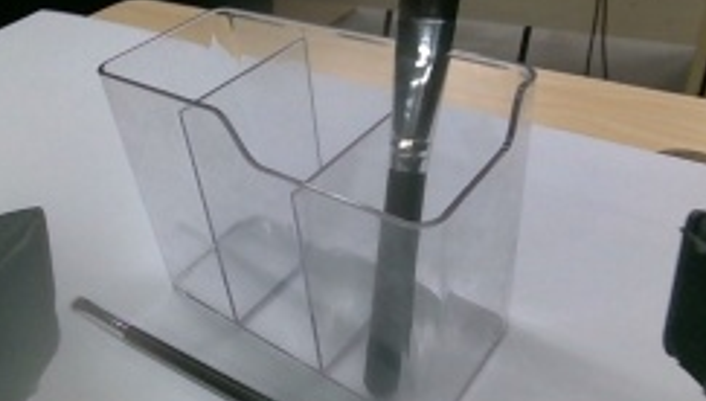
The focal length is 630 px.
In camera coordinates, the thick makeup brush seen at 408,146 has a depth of 7.5 in.
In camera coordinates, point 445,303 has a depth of 6.7 in.
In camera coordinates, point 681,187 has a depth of 11.3 in.
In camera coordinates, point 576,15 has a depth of 54.2 in.
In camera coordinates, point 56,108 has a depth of 15.8 in.
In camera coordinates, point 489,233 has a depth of 7.1 in.
